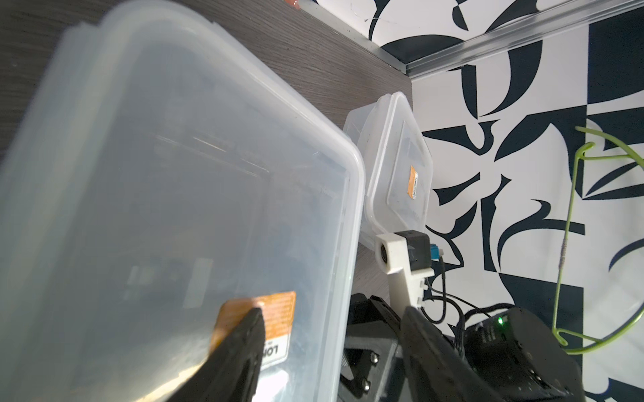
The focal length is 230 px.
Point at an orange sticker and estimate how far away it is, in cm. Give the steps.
Position in the image: (412, 183)
Opposite edges: (411, 197), (414, 167)
Apparent size = √((414 − 411)² + (197 − 167)²) = 30 px
Physical size ≈ 3.9 cm
Depth = focal length × physical size / apparent size = 230 × 3.9 / 30 = 29.9 cm
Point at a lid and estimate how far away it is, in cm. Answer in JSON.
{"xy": [399, 165], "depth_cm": 27.9}
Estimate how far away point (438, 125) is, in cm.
56.2
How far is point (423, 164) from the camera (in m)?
0.344
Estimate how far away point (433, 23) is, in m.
0.412
